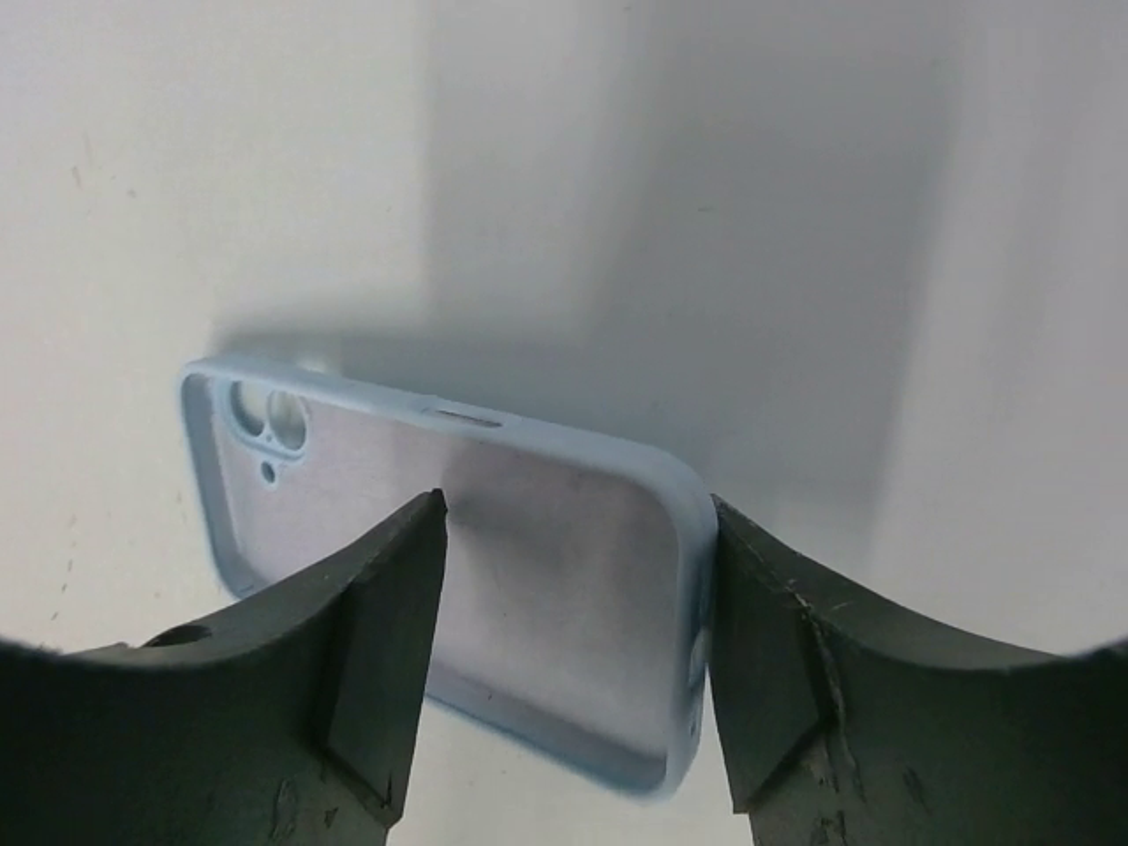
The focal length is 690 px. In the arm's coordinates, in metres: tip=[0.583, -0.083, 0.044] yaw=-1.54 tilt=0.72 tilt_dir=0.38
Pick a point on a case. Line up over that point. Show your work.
Case: at (513, 584)
Where the gripper would land: (566, 505)
Gap right in the picture: about -0.015 m
Gap up in the picture: about -0.023 m
Picture right, in the arm's axes = (cos(yaw), sin(yaw)) = (cos(-1.54), sin(-1.54)) = (0.031, -1.000)
Picture up, in the arm's axes = (-sin(yaw), cos(yaw)) = (1.000, 0.031)
Move = gap right * picture right + gap up * picture up = -0.015 * (0.031, -1.000) + (-0.023) * (1.000, 0.031) = (-0.023, 0.014) m
New position = tip + move = (0.583, -0.083) + (-0.023, 0.014) = (0.560, -0.069) m
Distance to move = sqrt((-0.023)^2 + 0.014^2) = 0.027 m
Lined up before the move (within 0.02 m)? 0.027 >= 0.02, so no
